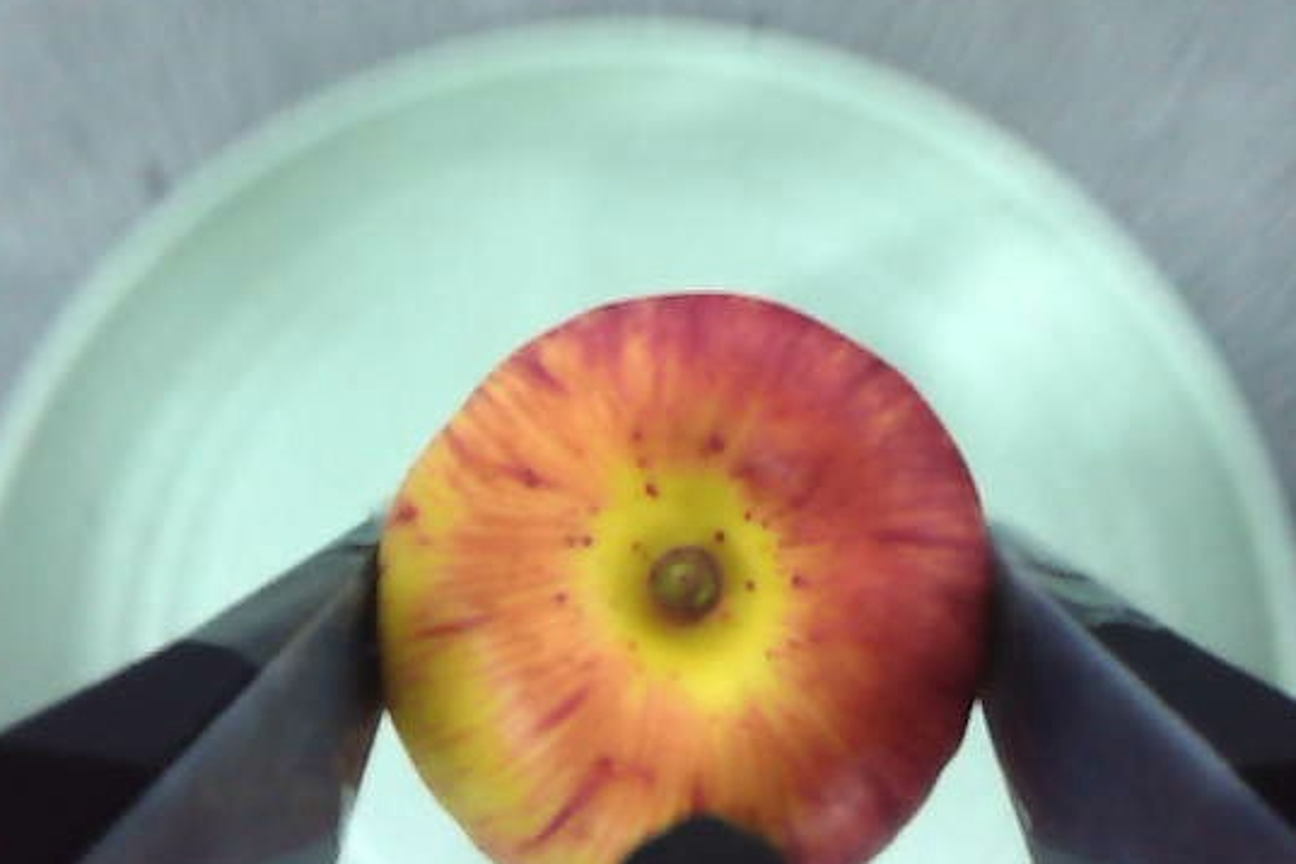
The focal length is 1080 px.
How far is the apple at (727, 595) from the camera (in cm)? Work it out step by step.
True size ≈ 6.1 cm
Edge pixels: (379, 615), (991, 580)
Size in the image = √((991 - 379)² + (615 - 580)²) = 613 px
Depth = focal length × true size / size in the image = 1080 × 6.1 / 613 = 10.7 cm
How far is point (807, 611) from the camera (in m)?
0.101
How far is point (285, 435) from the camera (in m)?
0.192
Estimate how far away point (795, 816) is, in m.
0.097
